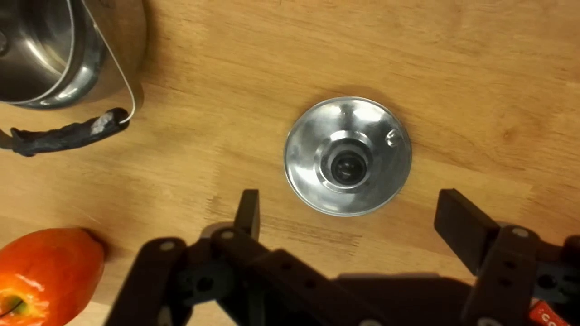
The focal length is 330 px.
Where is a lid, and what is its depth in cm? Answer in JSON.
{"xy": [346, 155], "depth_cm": 24.6}
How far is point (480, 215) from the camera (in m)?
0.131
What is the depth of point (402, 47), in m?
0.230
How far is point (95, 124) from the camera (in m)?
0.205
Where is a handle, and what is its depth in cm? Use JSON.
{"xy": [68, 135], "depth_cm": 21.1}
